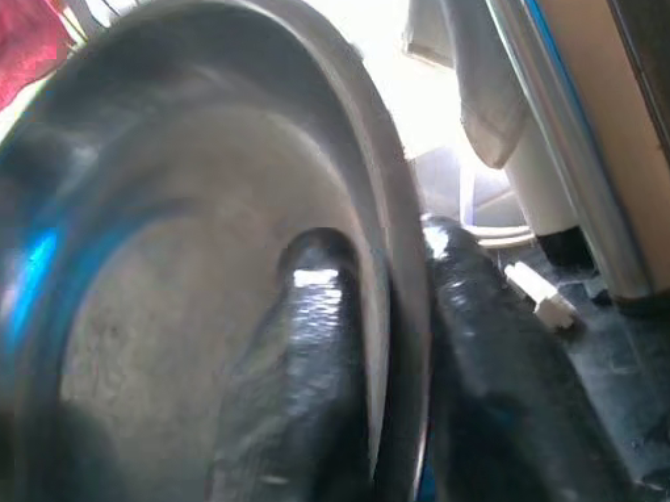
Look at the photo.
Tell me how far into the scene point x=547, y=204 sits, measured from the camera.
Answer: about 374 mm
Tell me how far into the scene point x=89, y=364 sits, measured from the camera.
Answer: about 174 mm
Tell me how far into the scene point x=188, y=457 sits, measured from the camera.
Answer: about 134 mm
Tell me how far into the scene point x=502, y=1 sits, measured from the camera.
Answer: about 272 mm
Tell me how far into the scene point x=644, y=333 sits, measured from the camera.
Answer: about 286 mm
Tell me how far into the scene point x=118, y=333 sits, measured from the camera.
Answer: about 170 mm
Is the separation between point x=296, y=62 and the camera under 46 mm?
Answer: no
